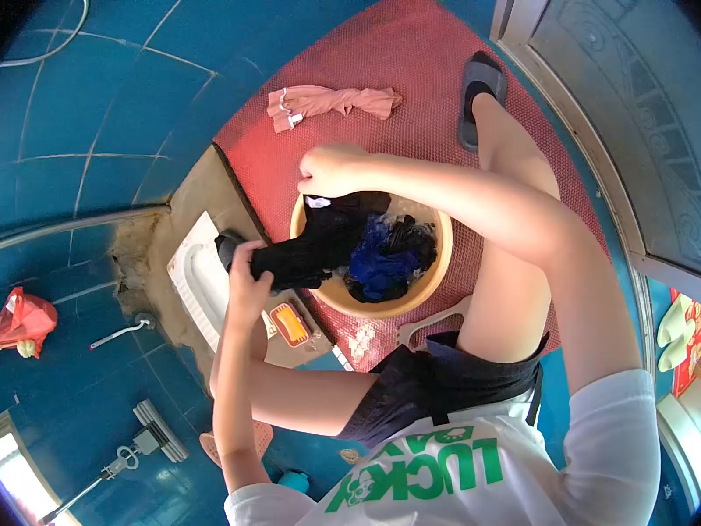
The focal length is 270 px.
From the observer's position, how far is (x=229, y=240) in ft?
2.455

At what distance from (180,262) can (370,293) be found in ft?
2.578

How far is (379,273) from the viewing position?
0.634 metres

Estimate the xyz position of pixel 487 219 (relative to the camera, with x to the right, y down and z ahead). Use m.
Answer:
(0.121, -0.040, 0.216)

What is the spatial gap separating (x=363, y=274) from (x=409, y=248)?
0.415ft

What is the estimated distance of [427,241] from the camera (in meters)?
0.604

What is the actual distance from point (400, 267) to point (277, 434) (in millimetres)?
936

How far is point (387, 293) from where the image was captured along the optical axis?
0.639 m

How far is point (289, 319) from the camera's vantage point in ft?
2.576

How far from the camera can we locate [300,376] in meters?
0.453

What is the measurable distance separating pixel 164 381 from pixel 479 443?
1.266 metres

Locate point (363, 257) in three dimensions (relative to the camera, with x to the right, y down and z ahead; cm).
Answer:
(3.1, -1.2, 64.3)

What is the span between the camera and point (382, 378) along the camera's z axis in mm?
453

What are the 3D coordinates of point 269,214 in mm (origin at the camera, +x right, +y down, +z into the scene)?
(-251, -149, 800)

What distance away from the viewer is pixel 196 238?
89.2 centimetres

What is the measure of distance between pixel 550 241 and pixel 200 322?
110.2cm

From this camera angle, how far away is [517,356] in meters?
0.314

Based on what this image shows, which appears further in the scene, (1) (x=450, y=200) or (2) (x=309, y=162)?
(2) (x=309, y=162)

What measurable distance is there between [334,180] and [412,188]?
0.086 meters
